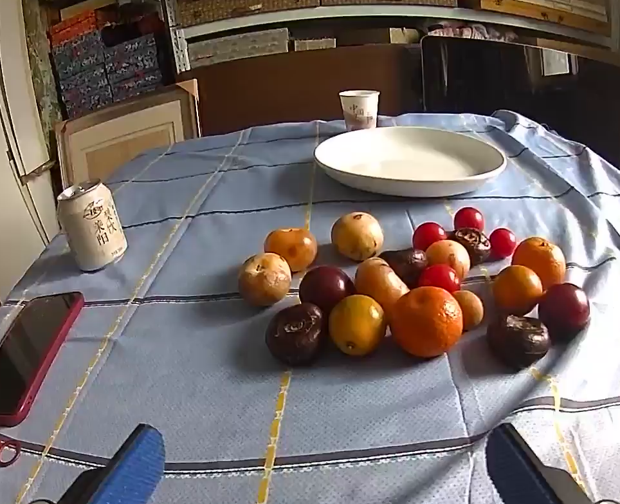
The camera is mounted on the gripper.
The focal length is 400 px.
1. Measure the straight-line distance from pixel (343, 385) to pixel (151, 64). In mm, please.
About 1665 mm.
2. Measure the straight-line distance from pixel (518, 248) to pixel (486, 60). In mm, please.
About 1339 mm.
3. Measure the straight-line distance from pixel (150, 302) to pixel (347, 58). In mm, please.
About 1362 mm.
